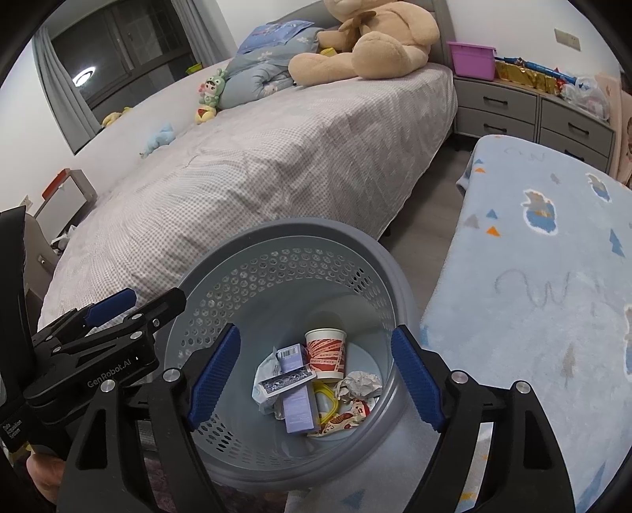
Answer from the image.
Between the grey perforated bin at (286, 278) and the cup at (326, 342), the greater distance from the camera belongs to the cup.
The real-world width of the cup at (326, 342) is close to 0.059m.
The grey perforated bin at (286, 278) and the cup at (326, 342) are 0.129m apart.
